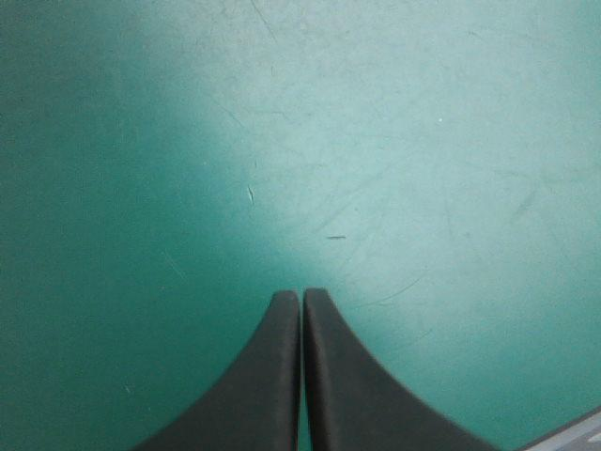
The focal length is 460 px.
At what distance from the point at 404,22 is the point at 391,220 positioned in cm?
11.6

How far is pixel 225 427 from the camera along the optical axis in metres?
0.063

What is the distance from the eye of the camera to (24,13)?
26.3 cm

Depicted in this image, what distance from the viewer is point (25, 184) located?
0.246 metres

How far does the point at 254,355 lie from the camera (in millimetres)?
85

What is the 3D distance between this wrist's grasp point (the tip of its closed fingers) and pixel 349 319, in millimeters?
124

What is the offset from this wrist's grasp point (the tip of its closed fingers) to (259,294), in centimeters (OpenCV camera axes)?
(-2.0, 1.6, 11.9)

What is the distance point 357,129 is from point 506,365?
144 millimetres

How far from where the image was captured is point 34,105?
0.254 meters

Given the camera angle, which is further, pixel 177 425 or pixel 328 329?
pixel 328 329

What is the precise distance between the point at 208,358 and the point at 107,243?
0.258ft

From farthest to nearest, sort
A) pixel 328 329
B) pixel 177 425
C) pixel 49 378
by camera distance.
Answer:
pixel 49 378
pixel 328 329
pixel 177 425

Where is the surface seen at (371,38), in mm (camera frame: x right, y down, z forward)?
(43, -93, 266)

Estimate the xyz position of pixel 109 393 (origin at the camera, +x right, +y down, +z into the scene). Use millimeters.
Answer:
(-91, 93, 229)

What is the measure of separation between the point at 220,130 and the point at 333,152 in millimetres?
63

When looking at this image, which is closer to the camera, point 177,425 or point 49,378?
point 177,425

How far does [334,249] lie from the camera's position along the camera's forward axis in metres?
0.244

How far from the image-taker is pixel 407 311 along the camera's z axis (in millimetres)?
240

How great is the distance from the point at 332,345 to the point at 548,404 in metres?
0.202

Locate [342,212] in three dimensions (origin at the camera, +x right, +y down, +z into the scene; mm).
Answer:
(25, 6, 248)

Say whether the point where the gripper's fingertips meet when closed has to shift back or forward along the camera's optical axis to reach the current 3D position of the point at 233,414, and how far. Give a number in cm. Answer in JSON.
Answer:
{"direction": "back", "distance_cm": 5.3}

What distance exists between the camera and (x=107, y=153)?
0.822ft

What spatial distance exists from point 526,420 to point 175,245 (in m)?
0.196

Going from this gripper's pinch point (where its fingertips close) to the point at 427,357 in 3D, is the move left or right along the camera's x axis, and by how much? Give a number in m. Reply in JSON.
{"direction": "right", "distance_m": 0.065}

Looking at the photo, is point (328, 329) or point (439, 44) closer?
point (328, 329)

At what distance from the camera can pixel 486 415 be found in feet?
0.759

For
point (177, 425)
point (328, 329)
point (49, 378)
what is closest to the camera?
point (177, 425)
